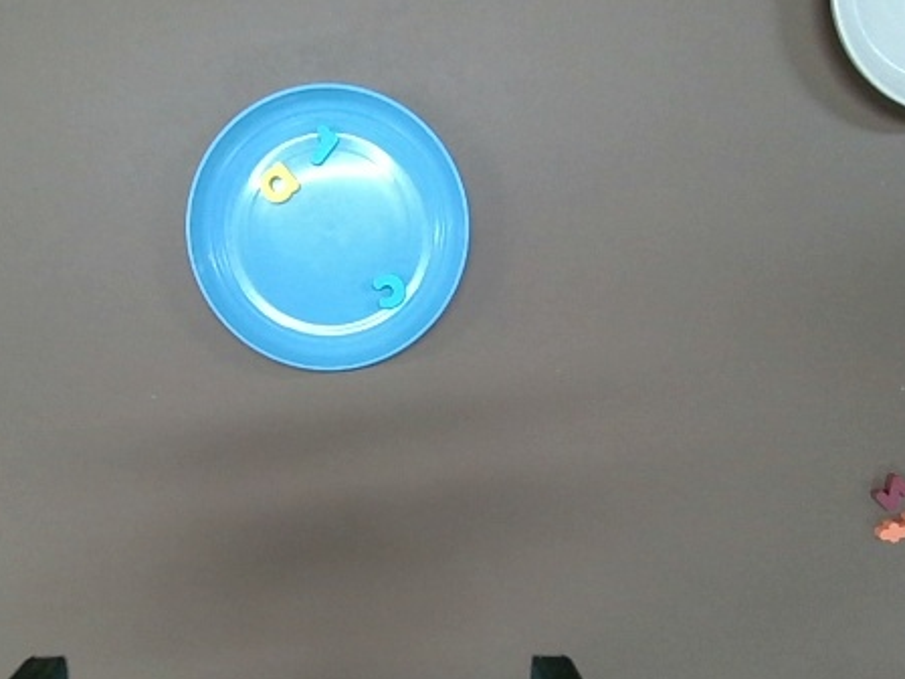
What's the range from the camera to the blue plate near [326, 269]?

roughly 56.9 cm

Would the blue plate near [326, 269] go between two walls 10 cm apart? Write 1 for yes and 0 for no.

0

